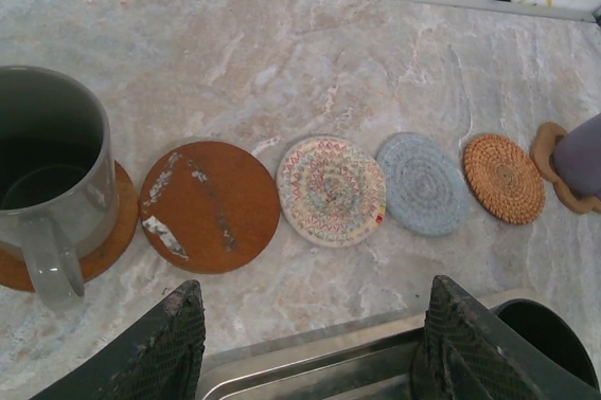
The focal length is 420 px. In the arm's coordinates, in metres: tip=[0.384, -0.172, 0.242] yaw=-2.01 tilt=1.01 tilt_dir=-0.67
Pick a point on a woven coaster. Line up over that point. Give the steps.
Woven coaster: at (331, 184)
Where the gripper would land: (198, 353)
Offset right in the picture ≈ 0.100 m
Offset up in the picture ≈ 0.141 m
Picture right, in the arm's axes = (cos(yaw), sin(yaw)) = (cos(-2.01), sin(-2.01)) = (-0.425, -0.905)
Picture up, in the arm's axes = (-sin(yaw), cos(yaw)) = (0.905, -0.425)
Move = offset right × picture right + offset up × picture up = 0.100 × (-0.425, -0.905) + 0.141 × (0.905, -0.425) = (0.085, -0.150) m
New position = tip + move = (0.384, -0.172) + (0.085, -0.150) = (0.469, -0.322) m
Length of the move = √(0.085² + (-0.150)²) = 0.172 m
Lined up already (within 0.02 m)? 0.172 ≥ 0.02, so no
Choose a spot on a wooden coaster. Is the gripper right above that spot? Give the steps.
Wooden coaster: at (209, 197)
Where the gripper would land: (198, 353)
Offset right in the picture ≈ -0.006 m (measured in the arm's xy plane; from this camera angle, the point appears right of the landing spot)
Offset up in the picture ≈ 0.112 m
Picture right, in the arm's axes = (cos(yaw), sin(yaw)) = (cos(-2.01), sin(-2.01)) = (-0.425, -0.905)
Picture up, in the arm's axes = (-sin(yaw), cos(yaw)) = (0.905, -0.425)
Move = offset right × picture right + offset up × picture up = -0.006 × (-0.425, -0.905) + 0.112 × (0.905, -0.425) = (0.104, -0.042) m
New position = tip + move = (0.384, -0.172) + (0.104, -0.042) = (0.488, -0.214) m
Length of the move = √(0.104² + (-0.042)²) = 0.112 m
Lined up (within 0.02 m)? 0.112 ≥ 0.02, so no
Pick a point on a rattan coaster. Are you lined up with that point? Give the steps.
Rattan coaster: at (504, 177)
Where the gripper would land: (198, 353)
Offset right in the picture ≈ 0.306 m
Offset up in the picture ≈ 0.180 m
Picture right, in the arm's axes = (cos(yaw), sin(yaw)) = (cos(-2.01), sin(-2.01)) = (-0.425, -0.905)
Picture up, in the arm's axes = (-sin(yaw), cos(yaw)) = (0.905, -0.425)
Move = offset right × picture right + offset up × picture up = 0.306 × (-0.425, -0.905) + 0.180 × (0.905, -0.425) = (0.033, -0.353) m
New position = tip + move = (0.384, -0.172) + (0.033, -0.353) = (0.417, -0.525) m
Length of the move = √(0.033² + (-0.353)²) = 0.355 m
Lined up (within 0.02 m)? 0.355 ≥ 0.02, so no
